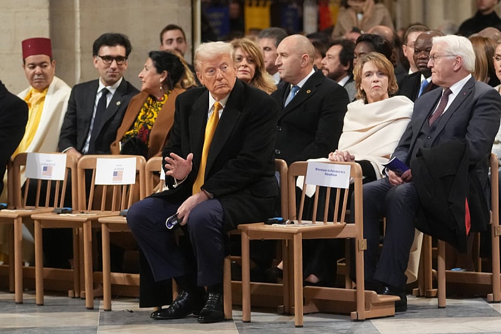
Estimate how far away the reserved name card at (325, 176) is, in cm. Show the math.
Endpoints: (306, 173), (350, 177)
Physical size ≈ 24.8 cm
Size in pixels = √((350 - 306)² + (177 - 173)²) = 44 px
Focal length ≈ 2200 px
Distance = focal length × physical size / size in pixels = 2200 × 24.8 / 44 = 1240.0 cm
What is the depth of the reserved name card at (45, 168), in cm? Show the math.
Endpoints: (25, 166), (66, 166)
Physical size ≈ 26.4 cm
Size in pixels = 66 - 25 = 41 px
Distance = focal length × physical size / size in pixels = 2200 × 26.4 / 41 = 1416.6 cm
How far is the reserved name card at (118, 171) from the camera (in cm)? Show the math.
Endpoints: (95, 171), (136, 171)
Physical size ≈ 25.3 cm
Size in pixels = 136 - 95 = 41 px
Distance = focal length × physical size / size in pixels = 2200 × 25.3 / 41 = 1357.6 cm
